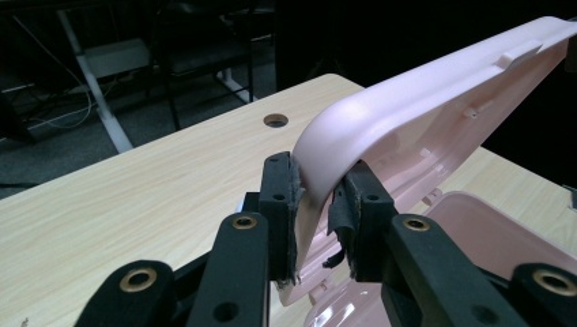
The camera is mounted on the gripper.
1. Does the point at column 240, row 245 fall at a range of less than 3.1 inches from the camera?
yes
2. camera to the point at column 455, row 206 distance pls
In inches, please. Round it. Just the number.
12
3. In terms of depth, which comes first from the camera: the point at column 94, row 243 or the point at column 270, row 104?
point at column 94, row 243
